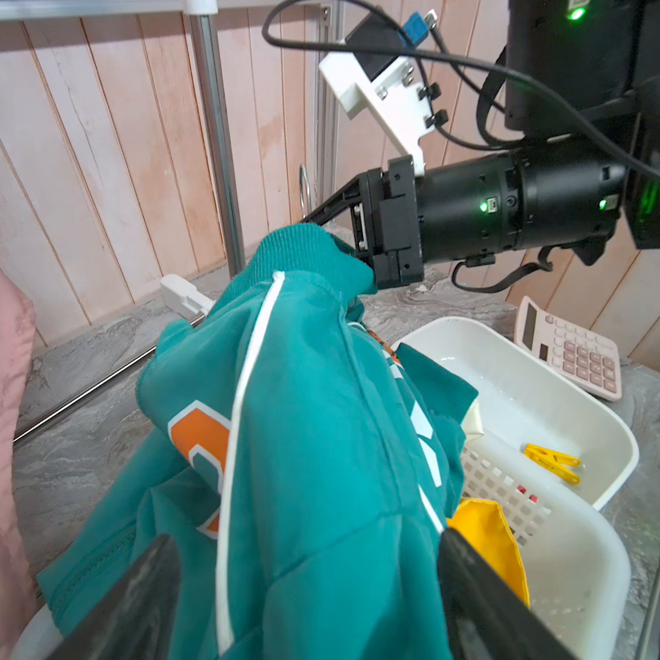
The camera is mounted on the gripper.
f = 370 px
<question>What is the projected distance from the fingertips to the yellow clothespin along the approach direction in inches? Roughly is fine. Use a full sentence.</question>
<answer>The approach-axis offset between the TCP and the yellow clothespin is 10 inches.</answer>
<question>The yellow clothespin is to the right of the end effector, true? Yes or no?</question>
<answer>yes</answer>
